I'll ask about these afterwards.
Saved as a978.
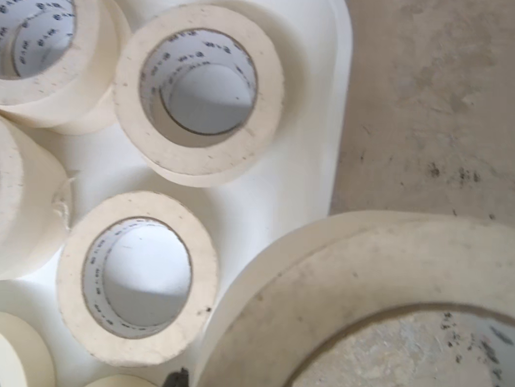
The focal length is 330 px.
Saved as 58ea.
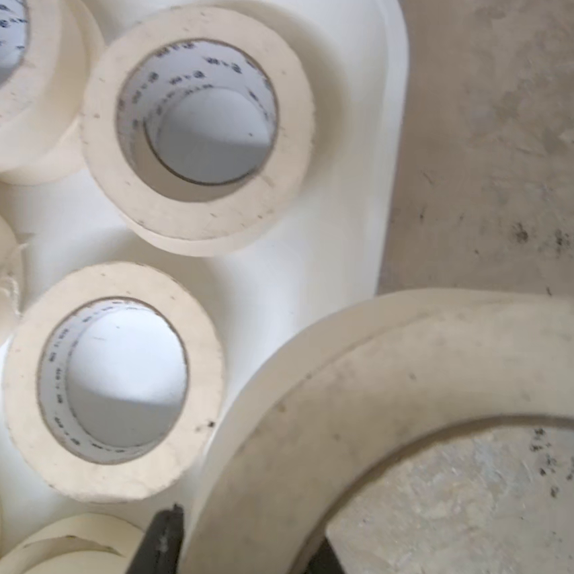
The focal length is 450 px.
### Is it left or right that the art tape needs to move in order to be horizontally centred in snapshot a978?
right

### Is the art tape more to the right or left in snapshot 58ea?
left

